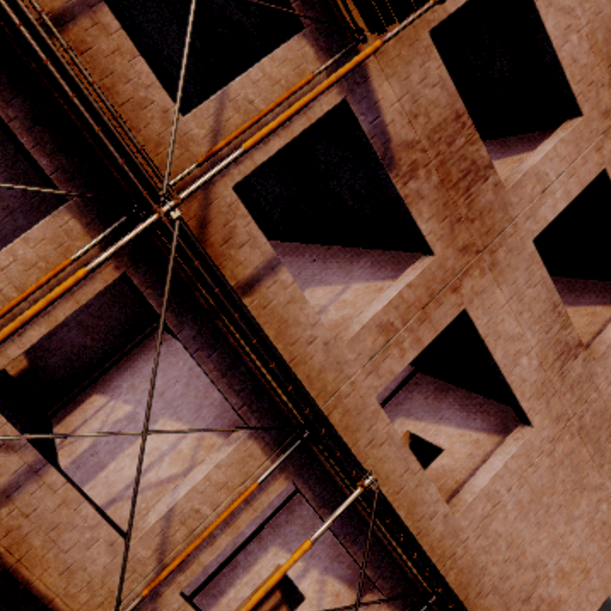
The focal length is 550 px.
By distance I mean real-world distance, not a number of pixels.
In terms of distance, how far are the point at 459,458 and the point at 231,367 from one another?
6.07 meters

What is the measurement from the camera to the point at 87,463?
10.7 meters

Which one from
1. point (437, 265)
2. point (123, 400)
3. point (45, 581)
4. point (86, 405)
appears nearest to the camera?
point (45, 581)

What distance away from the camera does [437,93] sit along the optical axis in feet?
28.3

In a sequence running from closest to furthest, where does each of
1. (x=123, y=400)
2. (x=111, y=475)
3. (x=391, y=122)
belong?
(x=391, y=122), (x=111, y=475), (x=123, y=400)

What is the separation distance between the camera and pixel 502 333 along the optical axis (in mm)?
10000

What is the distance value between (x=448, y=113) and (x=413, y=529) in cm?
681

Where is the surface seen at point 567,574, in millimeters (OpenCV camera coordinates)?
(4978, 5192, 11742)

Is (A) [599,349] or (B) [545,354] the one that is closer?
(B) [545,354]

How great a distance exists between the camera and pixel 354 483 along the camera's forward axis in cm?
803

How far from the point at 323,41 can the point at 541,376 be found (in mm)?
7049

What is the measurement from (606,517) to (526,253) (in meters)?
5.95

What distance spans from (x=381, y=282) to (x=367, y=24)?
14.5ft

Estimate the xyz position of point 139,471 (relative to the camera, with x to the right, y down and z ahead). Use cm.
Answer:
(-166, 162, 529)

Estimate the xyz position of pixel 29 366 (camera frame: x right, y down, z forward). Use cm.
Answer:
(-721, 157, 1351)

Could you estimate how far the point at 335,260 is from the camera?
39.8 feet

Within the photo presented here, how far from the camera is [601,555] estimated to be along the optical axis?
479 inches

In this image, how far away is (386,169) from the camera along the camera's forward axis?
329 inches

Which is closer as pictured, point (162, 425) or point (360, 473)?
point (360, 473)

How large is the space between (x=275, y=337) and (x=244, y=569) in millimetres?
6797

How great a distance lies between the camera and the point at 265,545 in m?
12.3

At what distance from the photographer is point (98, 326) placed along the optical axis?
14219 millimetres

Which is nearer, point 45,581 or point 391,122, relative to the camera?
point 45,581
